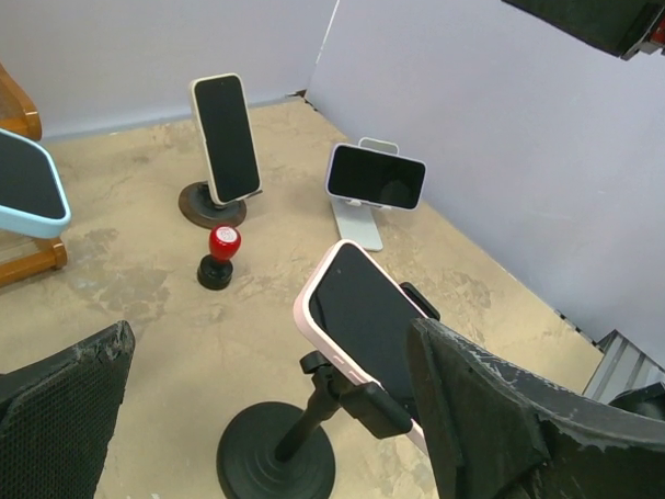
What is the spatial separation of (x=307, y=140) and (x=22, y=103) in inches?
20.47

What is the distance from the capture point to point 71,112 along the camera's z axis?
63.7 centimetres

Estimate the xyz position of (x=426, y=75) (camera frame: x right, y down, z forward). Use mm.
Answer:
(163, -304, 834)

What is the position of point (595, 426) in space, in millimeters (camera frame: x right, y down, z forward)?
(39, 26, 72)

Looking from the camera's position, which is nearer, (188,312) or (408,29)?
(188,312)

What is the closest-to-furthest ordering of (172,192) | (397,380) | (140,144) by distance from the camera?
(397,380) < (172,192) < (140,144)

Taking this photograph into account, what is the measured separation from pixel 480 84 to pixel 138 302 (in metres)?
0.622

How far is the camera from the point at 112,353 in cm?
12.8

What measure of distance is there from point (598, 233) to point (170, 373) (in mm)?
648

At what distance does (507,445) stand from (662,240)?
0.739m

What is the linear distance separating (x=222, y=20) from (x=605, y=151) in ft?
1.985

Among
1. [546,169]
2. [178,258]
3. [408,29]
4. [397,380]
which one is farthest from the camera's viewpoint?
[408,29]

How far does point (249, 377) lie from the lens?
0.486 metres

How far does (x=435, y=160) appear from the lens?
34.46 inches

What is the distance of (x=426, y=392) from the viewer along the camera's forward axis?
0.434 ft

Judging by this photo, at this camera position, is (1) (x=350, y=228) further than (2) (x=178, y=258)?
Yes

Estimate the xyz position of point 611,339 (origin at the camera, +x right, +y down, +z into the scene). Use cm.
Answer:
(43.8, 14.2, 76.4)

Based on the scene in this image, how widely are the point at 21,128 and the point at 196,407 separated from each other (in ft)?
0.971

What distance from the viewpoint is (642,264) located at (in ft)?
2.342

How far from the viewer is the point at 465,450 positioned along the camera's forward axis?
110mm

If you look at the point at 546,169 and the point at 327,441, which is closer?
the point at 327,441

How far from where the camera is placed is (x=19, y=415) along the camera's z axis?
0.275ft

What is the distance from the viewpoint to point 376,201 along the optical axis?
0.688m
